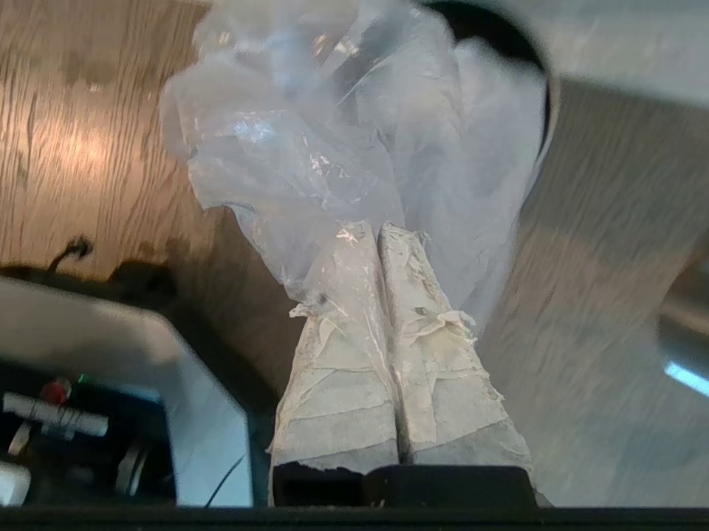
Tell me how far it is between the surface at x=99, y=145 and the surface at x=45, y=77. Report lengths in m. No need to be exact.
Roughly 0.14 m
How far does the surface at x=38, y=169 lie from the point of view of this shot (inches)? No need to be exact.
Roughly 29 in
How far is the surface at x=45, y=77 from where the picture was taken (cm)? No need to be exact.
Roughly 73 cm
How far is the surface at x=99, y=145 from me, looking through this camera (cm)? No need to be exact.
Roughly 74 cm
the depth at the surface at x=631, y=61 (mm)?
Roughly 677 mm
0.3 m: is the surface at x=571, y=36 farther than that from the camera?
Yes
